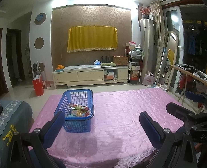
The blue basket located at x=77, y=92 and point x=73, y=86: which is further from the camera?
Point x=73, y=86.

Let me know whether point x=113, y=83 is farther from the camera than 1200 mm.
Yes.

How far does the pink-covered desk located at x=122, y=118 lie from the point of view of this shot, in millimeters?
473 mm.

So how far away from us is point x=59, y=97 in this picture, in millimeters?
671 mm.

